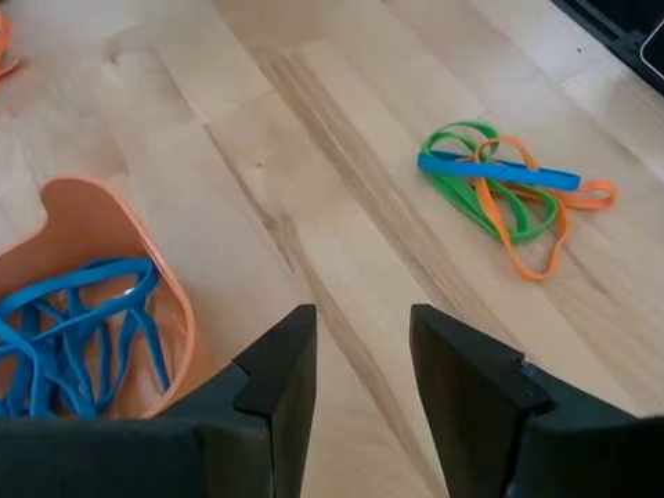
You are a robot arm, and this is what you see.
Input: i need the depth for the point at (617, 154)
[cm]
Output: Roughly 23.9 cm
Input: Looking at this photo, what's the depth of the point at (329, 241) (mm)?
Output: Roughly 222 mm
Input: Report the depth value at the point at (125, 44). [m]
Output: Roughly 0.280 m
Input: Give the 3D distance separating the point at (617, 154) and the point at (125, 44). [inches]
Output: Roughly 11.6 in
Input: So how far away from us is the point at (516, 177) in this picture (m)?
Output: Roughly 0.207 m
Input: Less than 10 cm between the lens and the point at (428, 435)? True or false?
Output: False
